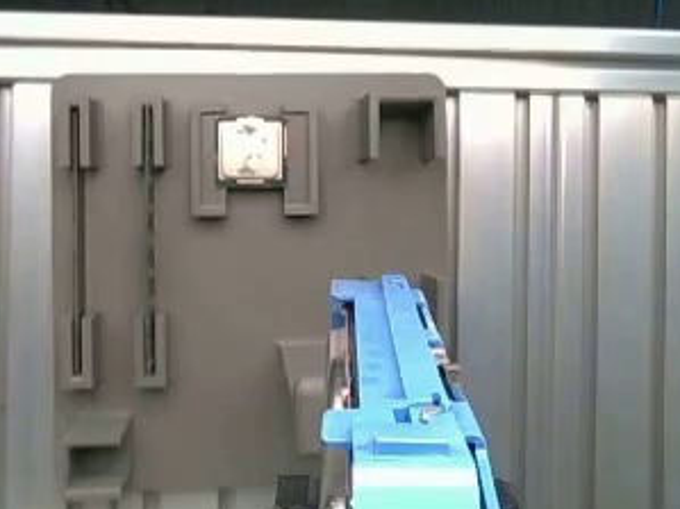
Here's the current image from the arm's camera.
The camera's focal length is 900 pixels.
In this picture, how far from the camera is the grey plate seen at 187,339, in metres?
0.474 metres
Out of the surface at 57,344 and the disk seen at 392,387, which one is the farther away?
the surface at 57,344
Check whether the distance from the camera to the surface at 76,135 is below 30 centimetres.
no
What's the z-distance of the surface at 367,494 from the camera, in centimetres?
11.9 centimetres
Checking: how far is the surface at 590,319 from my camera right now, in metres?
0.505 metres
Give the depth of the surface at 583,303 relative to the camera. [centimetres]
50.4 centimetres
